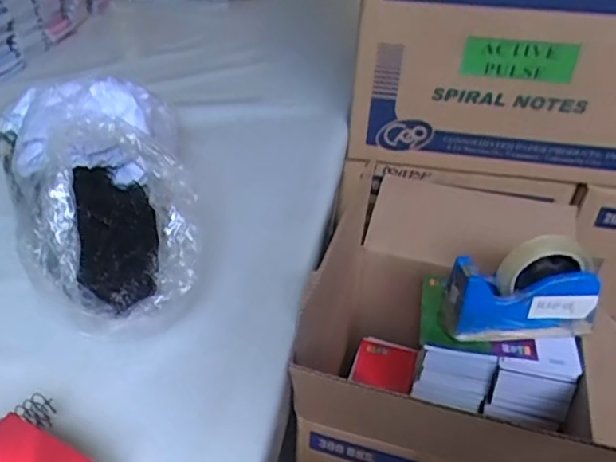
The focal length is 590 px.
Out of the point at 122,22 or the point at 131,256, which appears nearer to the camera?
the point at 131,256

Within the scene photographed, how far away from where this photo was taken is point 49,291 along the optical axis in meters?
0.49

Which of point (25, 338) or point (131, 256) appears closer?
point (25, 338)

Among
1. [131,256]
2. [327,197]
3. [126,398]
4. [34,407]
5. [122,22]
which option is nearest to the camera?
[34,407]

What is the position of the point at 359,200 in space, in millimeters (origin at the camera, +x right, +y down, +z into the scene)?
(78, -47, 916)

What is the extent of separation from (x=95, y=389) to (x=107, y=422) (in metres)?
0.03

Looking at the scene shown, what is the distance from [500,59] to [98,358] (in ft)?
1.93

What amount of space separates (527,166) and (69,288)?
630mm

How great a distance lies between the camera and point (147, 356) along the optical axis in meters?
0.47

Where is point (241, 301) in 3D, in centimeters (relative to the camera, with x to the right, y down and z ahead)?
(-6.2, 6.6, 55.6)

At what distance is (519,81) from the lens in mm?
773

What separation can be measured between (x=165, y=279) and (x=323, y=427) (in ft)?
0.74

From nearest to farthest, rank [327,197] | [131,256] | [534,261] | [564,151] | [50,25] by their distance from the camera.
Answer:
[131,256] → [534,261] → [327,197] → [564,151] → [50,25]

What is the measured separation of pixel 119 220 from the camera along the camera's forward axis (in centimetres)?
56.7

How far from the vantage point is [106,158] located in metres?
0.61

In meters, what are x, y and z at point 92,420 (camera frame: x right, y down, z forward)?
(-0.160, 0.140, 0.430)

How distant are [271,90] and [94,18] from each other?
0.52 meters

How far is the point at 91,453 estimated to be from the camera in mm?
409

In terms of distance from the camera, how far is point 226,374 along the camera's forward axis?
48.6cm

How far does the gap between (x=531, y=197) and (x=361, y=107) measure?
28.0cm

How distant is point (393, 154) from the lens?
87.2cm

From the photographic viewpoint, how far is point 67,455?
1.159ft
